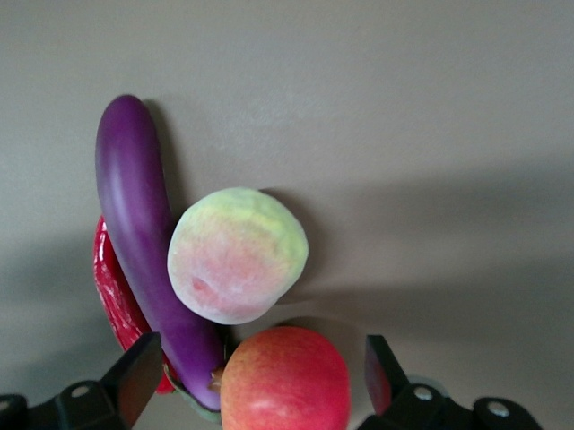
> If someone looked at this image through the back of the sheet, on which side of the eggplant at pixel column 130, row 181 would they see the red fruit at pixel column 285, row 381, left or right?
left
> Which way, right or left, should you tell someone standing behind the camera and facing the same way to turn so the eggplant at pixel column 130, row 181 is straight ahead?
left
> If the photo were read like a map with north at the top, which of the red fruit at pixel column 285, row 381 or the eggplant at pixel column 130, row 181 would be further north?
the eggplant
